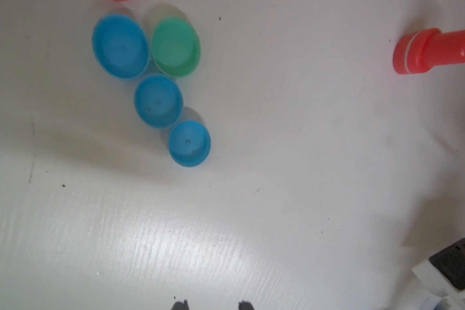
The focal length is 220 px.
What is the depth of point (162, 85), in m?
0.121
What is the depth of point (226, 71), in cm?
13.2
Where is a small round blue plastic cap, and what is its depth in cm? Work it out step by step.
Position in the image: (119, 37)
Edge pixels: (92, 49), (148, 43)
Span in the image = √((148 - 92)² + (49 - 43)²) = 56 px
True span ≈ 2.6 cm
Depth = focal length × true span / span in the image = 220 × 2.6 / 56 = 10.2 cm
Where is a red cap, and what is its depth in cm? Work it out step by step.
Position in the image: (429, 48)
Edge pixels: (432, 28), (441, 64)
Span in the image = √((441 - 432)² + (64 - 28)²) = 37 px
True span ≈ 2.4 cm
Depth = focal length × true span / span in the image = 220 × 2.4 / 37 = 14.3 cm
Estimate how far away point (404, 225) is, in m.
0.234
